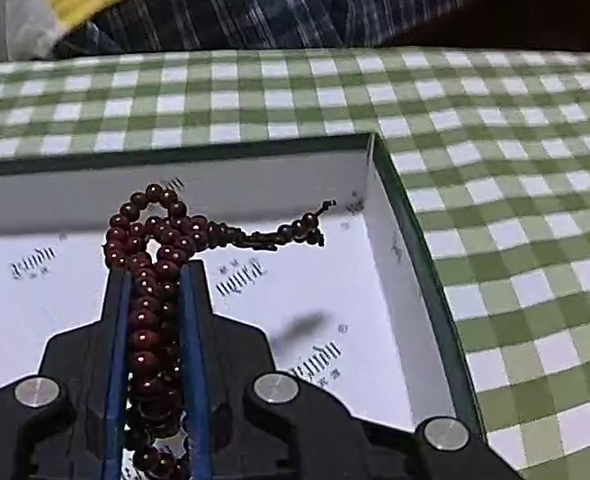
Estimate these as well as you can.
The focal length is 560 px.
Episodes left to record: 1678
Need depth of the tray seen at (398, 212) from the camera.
178 mm

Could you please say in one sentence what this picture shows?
A black gripper with blue-lined fingers is at a string of dark reddish-brown beads in a white box with a dark green rim.

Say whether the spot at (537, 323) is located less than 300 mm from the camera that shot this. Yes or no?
yes

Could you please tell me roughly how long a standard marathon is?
About 42.2 kilometres.

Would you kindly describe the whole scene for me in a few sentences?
A white, open box with a dark green rim sits on a green and white checked cloth, with small dark printed writing on its inside. A string of shiny, dark reddish-brown beads lies in it, partly between the blue-lined fingers of a black gripper. Dark patterned fabric and a bit of yellow can be seen along the top edge.

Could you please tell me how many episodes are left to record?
There are 1678 episodes left to record.

